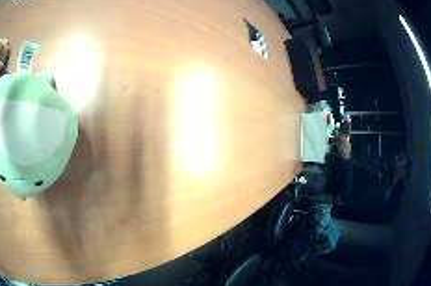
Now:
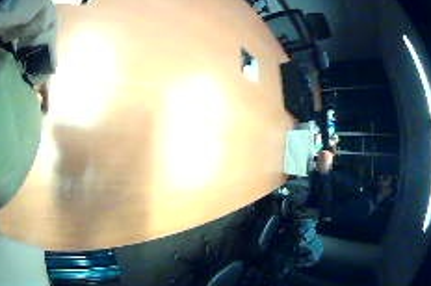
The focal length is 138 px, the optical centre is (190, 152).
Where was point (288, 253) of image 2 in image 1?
[305, 241]
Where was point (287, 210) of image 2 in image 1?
[300, 196]
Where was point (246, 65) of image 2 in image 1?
[252, 41]
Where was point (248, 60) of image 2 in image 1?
[253, 34]
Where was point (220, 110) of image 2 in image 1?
[232, 92]
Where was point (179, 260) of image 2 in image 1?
[194, 260]
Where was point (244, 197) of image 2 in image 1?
[262, 195]
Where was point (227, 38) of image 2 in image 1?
[228, 11]
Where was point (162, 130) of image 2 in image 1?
[162, 123]
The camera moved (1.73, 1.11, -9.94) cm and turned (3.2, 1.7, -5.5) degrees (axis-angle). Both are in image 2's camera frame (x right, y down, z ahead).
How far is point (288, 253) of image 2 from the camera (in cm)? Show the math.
Same point in image 1: (305, 241)
Lens distortion: too large to triangulate
Depth ≈ 128.3 cm
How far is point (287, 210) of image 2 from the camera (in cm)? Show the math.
Same point in image 1: (300, 196)
Lens distortion: too large to triangulate
Depth ≈ 176.3 cm
